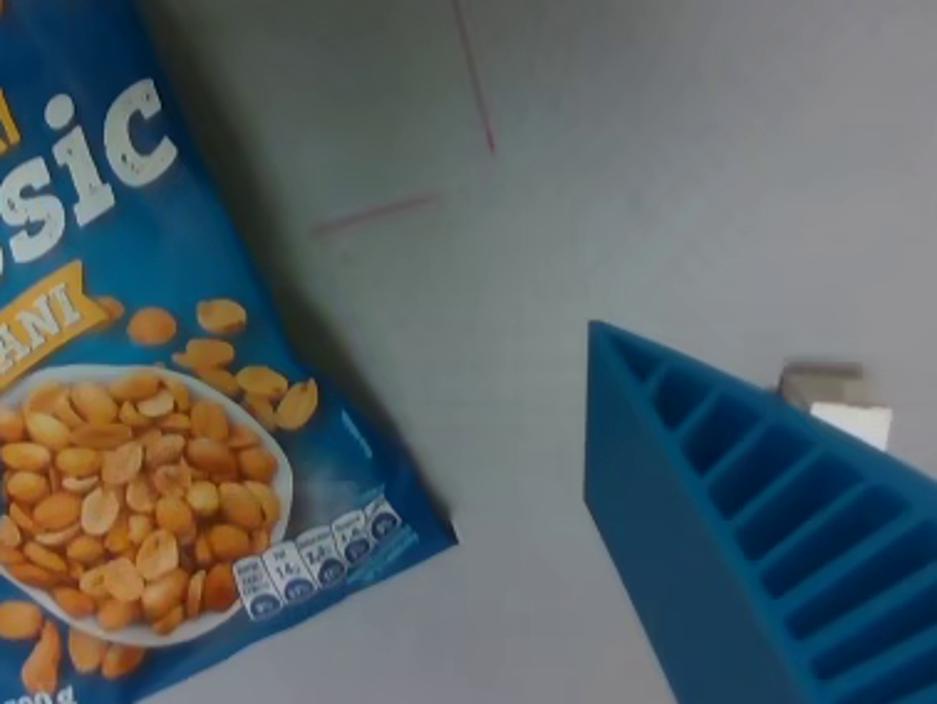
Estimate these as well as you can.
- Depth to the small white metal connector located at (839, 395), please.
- approximately 39.6 cm
